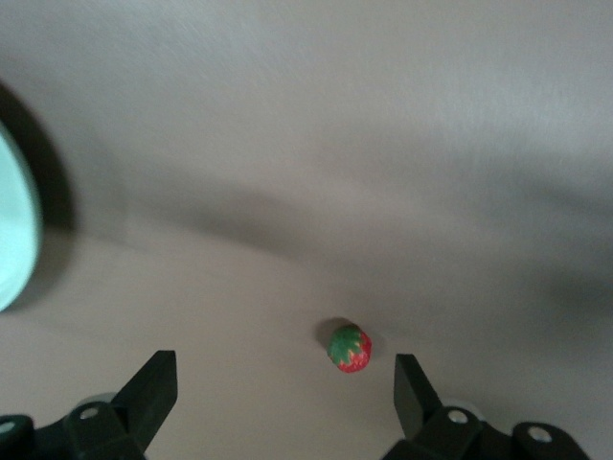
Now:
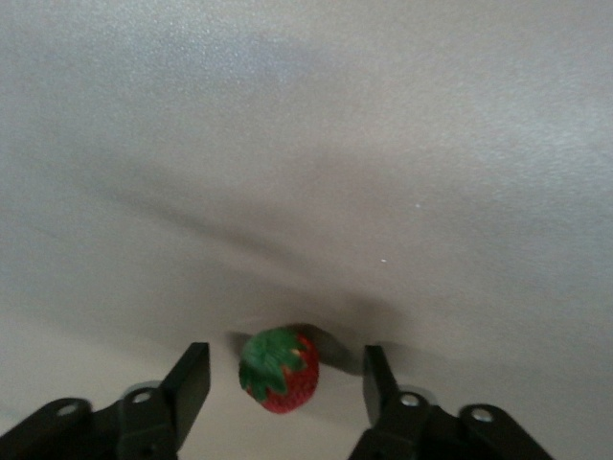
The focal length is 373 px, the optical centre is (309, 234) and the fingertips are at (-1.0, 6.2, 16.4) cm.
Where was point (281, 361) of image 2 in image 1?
[349, 348]
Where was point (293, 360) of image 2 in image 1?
[355, 348]
